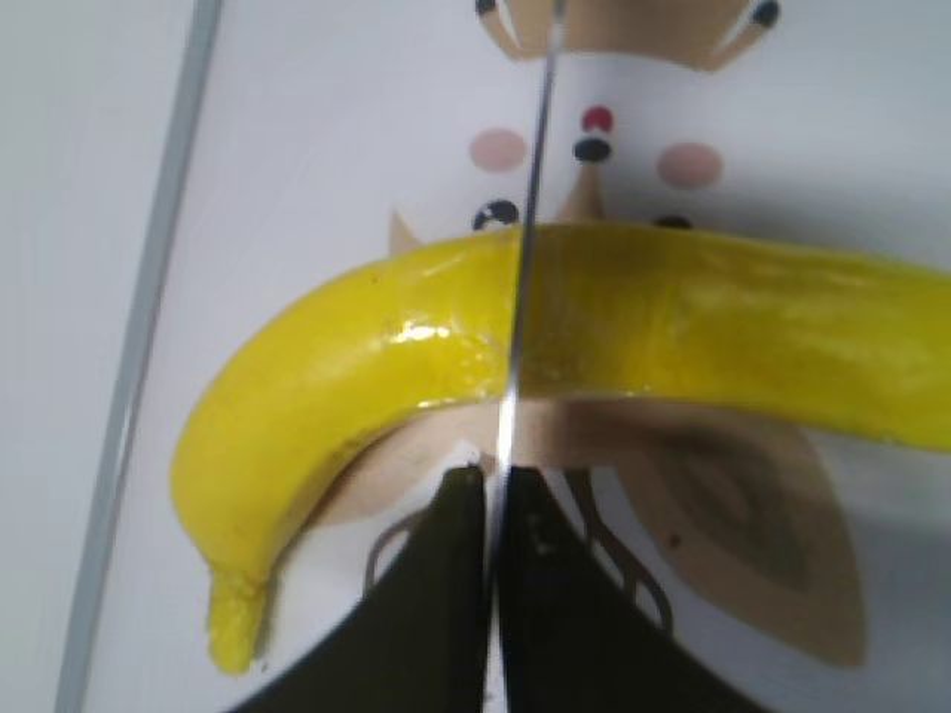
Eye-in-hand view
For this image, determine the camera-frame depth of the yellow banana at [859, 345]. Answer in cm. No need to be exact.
12
